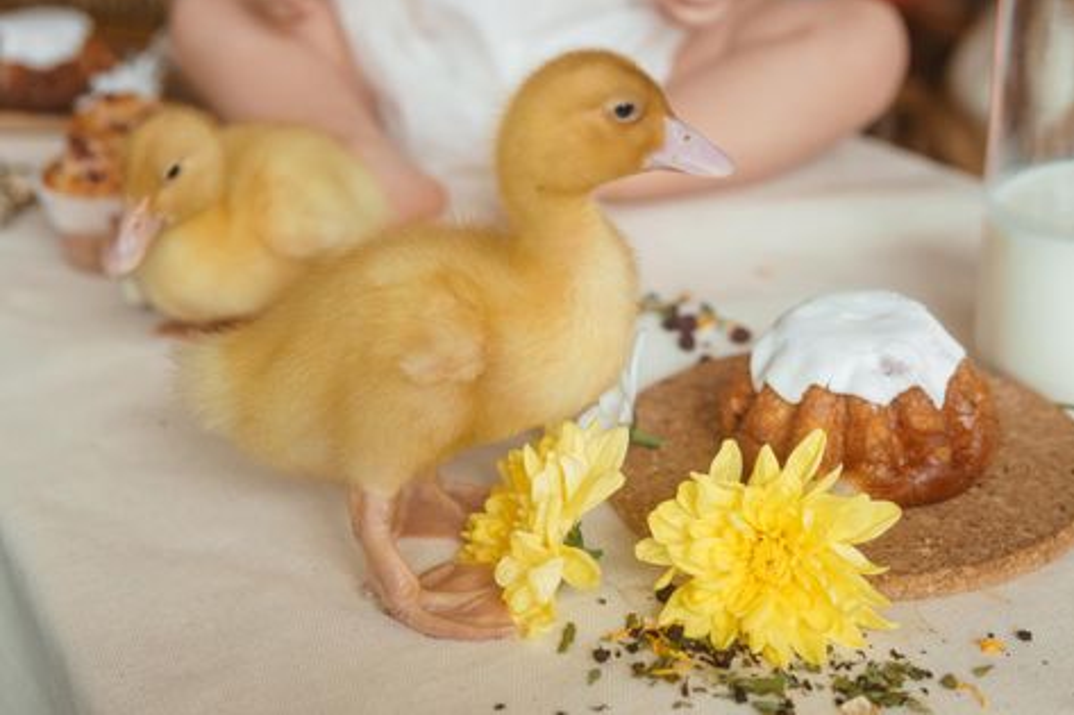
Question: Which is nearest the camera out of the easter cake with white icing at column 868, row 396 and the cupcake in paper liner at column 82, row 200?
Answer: That's the easter cake with white icing.

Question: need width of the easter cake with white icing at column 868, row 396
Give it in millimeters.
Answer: My estimate is 82mm.

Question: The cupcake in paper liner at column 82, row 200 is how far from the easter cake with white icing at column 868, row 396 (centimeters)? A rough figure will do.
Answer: 36cm

